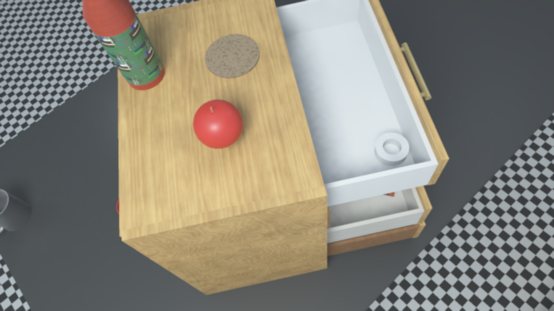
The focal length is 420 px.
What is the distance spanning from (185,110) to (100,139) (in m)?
0.69

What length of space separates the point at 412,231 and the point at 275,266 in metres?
0.33

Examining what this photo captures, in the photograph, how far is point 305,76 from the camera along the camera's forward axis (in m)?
0.84

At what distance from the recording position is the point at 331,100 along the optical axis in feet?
2.66

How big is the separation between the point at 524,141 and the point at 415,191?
0.47 meters

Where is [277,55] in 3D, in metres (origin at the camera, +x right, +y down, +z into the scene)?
(0.001, -0.177, 0.731)

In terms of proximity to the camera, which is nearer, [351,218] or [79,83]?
[351,218]

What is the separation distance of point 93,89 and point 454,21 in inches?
47.00

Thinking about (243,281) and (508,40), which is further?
(508,40)

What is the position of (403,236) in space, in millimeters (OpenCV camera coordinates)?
(302, 194, 994)

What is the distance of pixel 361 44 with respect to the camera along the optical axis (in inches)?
34.13

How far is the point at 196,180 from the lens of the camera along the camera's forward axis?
634 millimetres

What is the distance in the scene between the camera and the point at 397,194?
0.95 meters

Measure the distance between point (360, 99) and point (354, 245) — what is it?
36.9 cm

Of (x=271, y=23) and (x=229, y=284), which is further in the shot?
(x=229, y=284)

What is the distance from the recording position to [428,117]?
2.171ft

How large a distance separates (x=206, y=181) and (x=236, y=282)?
1.382ft

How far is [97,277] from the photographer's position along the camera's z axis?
3.515ft

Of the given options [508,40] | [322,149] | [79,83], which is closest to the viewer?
[322,149]

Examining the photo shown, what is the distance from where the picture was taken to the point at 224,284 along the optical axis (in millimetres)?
964

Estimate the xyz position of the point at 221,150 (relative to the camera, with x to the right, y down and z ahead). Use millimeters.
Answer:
(-88, -8, 654)

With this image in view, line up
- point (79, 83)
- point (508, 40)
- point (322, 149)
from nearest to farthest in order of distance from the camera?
point (322, 149)
point (508, 40)
point (79, 83)

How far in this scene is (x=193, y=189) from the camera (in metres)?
0.63
